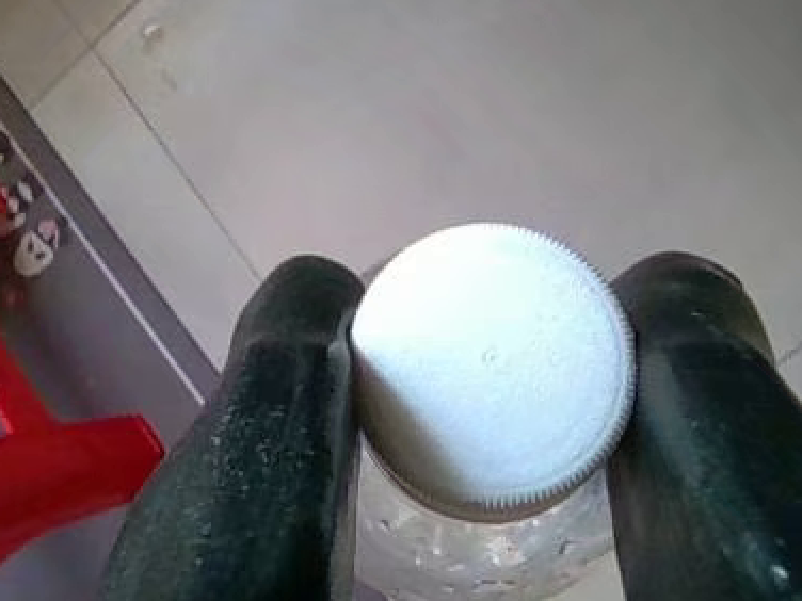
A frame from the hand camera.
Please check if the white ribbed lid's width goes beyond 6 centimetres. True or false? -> false
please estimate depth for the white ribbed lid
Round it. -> ~8 centimetres
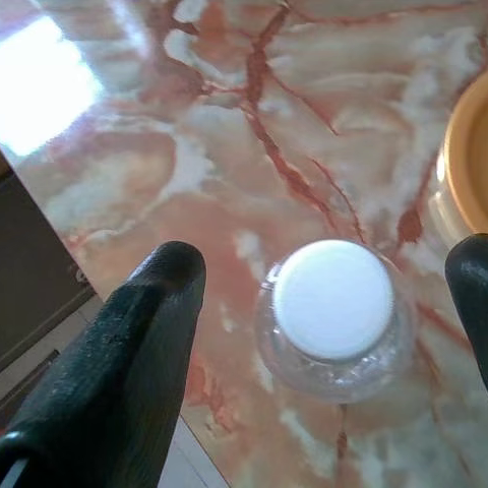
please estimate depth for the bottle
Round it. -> ~9 centimetres
